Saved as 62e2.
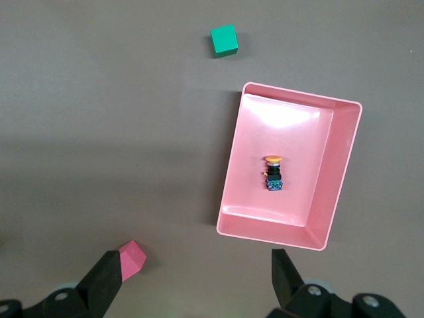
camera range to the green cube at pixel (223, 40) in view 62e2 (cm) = 54.1
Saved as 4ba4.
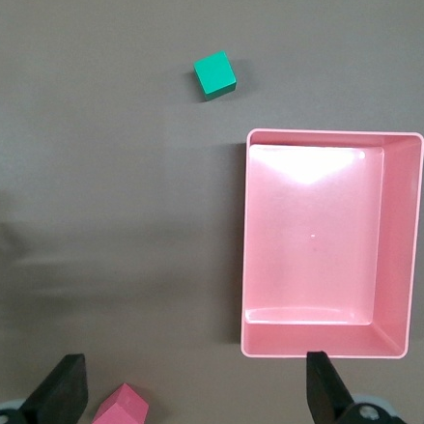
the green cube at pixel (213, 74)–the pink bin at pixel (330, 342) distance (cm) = 44.4
